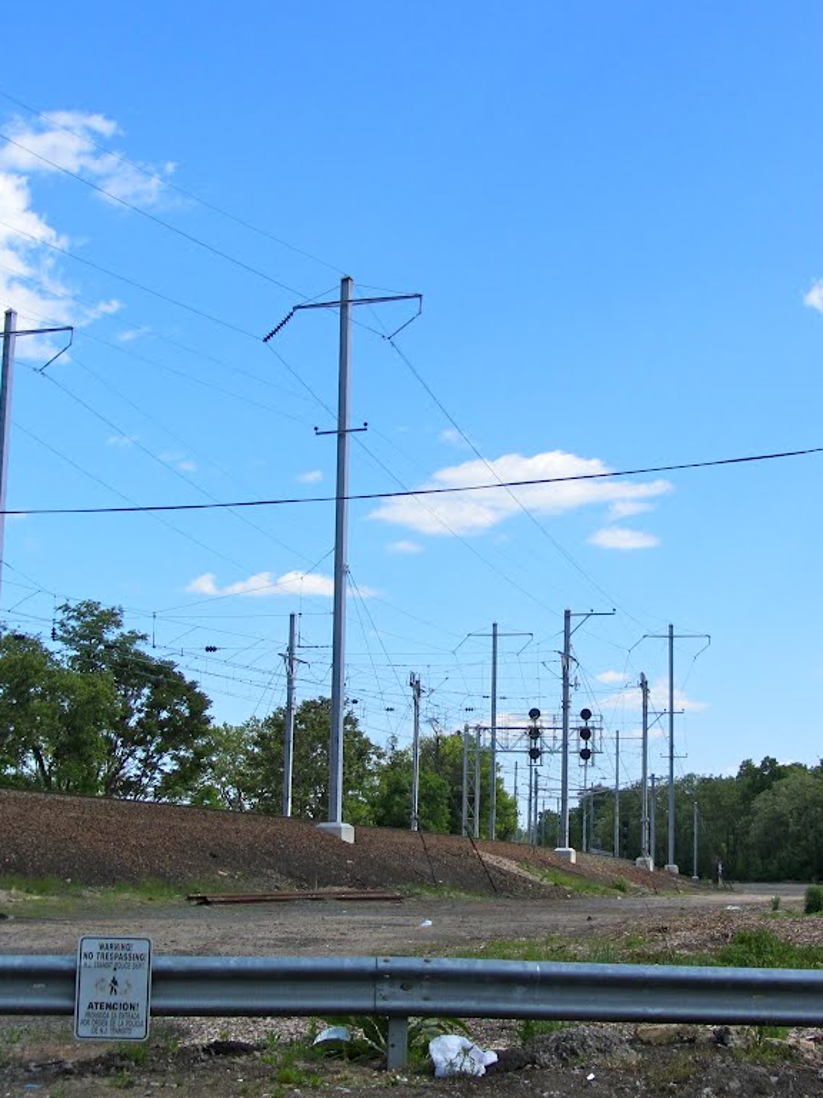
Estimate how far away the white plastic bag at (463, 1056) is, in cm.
786.3
